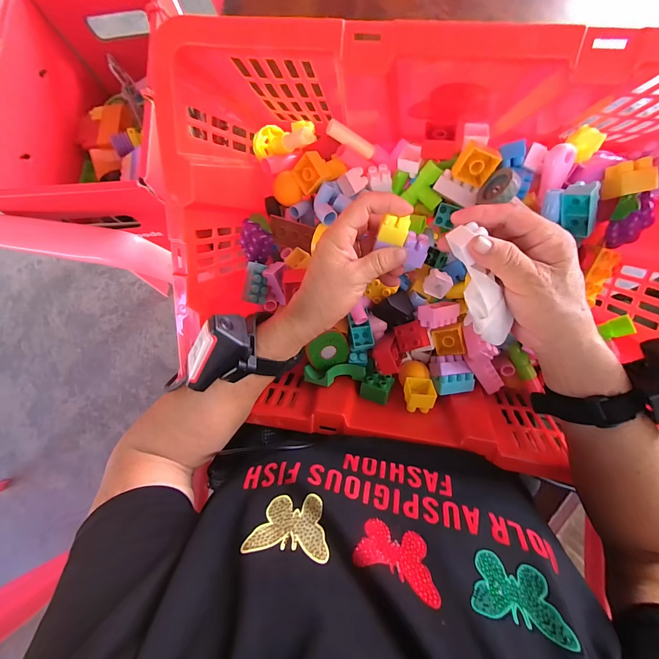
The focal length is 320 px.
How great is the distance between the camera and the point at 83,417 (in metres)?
0.896

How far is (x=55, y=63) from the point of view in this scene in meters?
0.515

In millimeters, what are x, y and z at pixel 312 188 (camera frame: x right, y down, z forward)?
(-19, -158, 358)

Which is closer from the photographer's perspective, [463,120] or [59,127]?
[463,120]

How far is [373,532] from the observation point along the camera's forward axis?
0.221 meters

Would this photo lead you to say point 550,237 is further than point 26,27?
No

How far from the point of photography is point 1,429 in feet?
2.972

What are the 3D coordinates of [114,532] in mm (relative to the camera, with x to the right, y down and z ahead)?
(-156, 147, 232)

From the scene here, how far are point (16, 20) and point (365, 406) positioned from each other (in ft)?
2.385

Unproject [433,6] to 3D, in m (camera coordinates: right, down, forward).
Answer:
(0.157, -0.489, 0.484)

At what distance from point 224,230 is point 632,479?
431 millimetres

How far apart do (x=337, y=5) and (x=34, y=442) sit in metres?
1.257

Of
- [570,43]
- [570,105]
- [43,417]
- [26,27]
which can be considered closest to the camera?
[570,43]

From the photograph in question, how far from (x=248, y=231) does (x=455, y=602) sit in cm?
35.8

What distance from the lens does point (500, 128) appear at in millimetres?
312

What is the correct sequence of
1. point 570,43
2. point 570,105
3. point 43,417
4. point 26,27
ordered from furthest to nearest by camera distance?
point 43,417 > point 26,27 > point 570,105 > point 570,43

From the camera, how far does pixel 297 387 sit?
38.7 cm

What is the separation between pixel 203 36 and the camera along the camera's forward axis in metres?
0.234

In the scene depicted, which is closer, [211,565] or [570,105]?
[211,565]

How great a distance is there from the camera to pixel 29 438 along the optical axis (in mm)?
918

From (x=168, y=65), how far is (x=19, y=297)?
1101 millimetres

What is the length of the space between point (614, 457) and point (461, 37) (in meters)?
0.329

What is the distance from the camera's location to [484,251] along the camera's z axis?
0.781ft
